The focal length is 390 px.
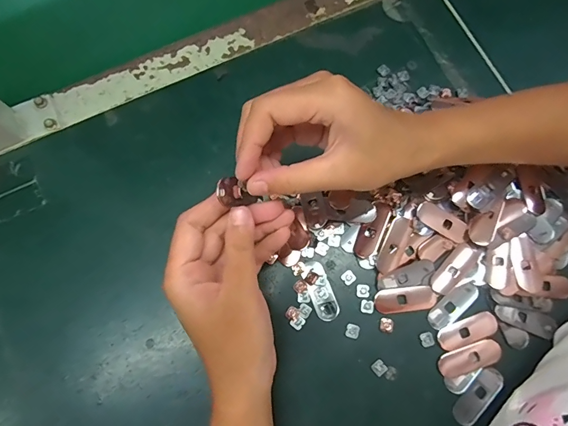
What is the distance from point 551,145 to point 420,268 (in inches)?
5.19

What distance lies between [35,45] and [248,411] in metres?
0.43

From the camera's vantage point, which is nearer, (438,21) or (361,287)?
(361,287)

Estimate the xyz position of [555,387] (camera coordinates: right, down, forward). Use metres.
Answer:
(0.175, 0.113, 0.252)

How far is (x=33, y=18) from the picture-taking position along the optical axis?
1.339 ft

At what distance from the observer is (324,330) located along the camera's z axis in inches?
12.20

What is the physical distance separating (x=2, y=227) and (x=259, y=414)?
263 mm

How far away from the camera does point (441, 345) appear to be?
0.31 metres

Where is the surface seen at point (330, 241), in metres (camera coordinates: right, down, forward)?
(0.039, 0.024, 0.328)

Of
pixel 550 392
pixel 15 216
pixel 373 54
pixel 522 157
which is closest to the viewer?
pixel 550 392

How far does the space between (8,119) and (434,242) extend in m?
0.38

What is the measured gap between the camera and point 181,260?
0.24m

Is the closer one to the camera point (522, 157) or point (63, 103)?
point (522, 157)

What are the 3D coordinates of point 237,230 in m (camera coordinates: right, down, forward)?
(-0.029, 0.011, 0.243)

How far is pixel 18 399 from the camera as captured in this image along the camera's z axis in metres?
0.30

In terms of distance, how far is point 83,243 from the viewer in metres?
0.33

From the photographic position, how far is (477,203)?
1.068 feet

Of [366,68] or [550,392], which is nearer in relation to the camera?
[550,392]

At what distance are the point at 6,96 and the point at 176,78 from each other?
0.20 m

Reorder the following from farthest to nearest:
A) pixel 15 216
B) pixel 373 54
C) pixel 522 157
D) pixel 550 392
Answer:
pixel 373 54, pixel 15 216, pixel 522 157, pixel 550 392

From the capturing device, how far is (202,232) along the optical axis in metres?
0.25

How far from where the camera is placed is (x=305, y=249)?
0.33 meters

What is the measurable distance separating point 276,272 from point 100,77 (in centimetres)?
24.9
